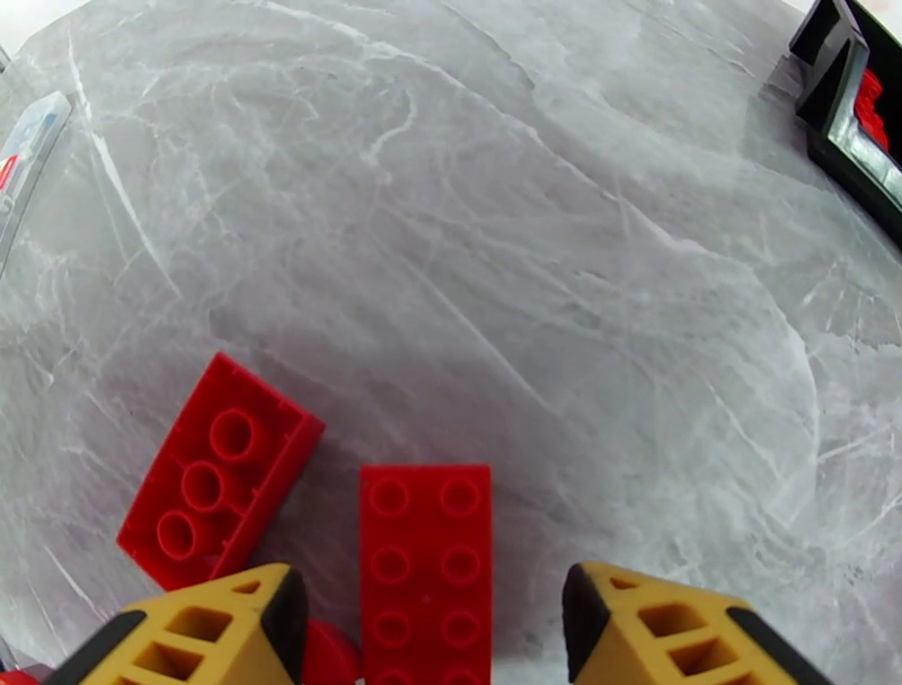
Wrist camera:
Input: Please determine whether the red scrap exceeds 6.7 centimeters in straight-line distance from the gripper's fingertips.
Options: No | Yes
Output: No
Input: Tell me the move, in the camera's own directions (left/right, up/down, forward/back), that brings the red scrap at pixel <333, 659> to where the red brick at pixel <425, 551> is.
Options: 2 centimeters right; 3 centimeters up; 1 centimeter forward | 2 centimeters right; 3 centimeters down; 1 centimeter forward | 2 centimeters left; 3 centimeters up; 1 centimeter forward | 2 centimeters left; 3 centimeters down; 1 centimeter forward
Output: 2 centimeters right; 3 centimeters up; 1 centimeter forward
